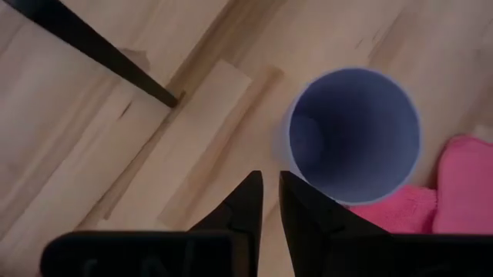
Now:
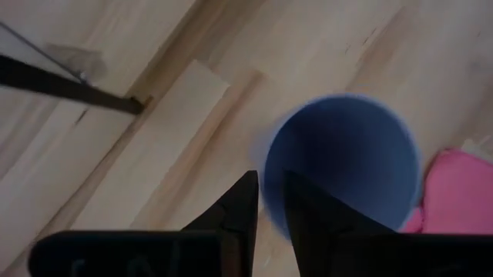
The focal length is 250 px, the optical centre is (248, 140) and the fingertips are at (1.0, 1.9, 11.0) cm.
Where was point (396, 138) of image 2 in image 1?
[404, 117]
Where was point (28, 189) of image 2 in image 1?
[80, 175]
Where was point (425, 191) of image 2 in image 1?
[438, 177]
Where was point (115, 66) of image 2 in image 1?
[158, 63]
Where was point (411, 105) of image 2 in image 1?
[420, 94]
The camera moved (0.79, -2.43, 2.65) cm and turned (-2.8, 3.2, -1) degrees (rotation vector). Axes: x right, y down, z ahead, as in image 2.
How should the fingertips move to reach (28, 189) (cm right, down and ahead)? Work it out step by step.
In image 1: (80, 175)
Lens distortion: small
Without the rotation = (80, 175) rotated by (2.8, -3.2, 1) degrees = (59, 161)
Disparity in x = 59 - 28 = 31 px
Pixels from centre = 59 - 248 = -189 px
Depth = (focal length · move right - pixels from centre · move ahead) / disparity = (250 · 0.79 - (-189) · 2.65) / 31 = (197.5 - (-500.85)) / 31 = 698.35 / 31 = 22.5 cm
Right of the camera ≈ -20.0 cm
Down from the camera ≈ 4.5 cm
From the fingertips = (right, down, depth) - fingertips = (-20.0, 4.5, 22.5) - (1.0, 1.9, 11.0) = (-21.0, 2.6, 11.5) cm
Between the fingers? no
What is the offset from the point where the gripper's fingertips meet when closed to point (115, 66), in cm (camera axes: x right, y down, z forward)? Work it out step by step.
In image 1: (158, 63)
Lens distortion: small
Without the rotation = (158, 63) rotated by (2.8, -3.2, 1) degrees = (142, 46)
Disparity in x = 142 - 115 = 27 px
Pixels from centre = 142 - 248 = -106 px
Depth = (focal length · move right - pixels from centre · move ahead) / disparity = (250 · 0.79 - (-106) · 2.65) / 27 = (197.5 - (-280.9)) / 27 = 478.4 / 27 = 17.7 cm
Right of the camera = (x - centre x) · depth / focal length = (115 - 248) · 17.7 / 250 = -9.4 cm
Down from the camera = (y - centre y) · depth / focal length = (66 - 140) · 17.7 / 250 = -5.2 cm
From the fingertips = (right, down, depth) - fingertips = (-9.4, -5.2, 17.7) - (1.0, 1.9, 11.0) = (-10.4, -7.1, 6.7) cm
Between the fingers? no
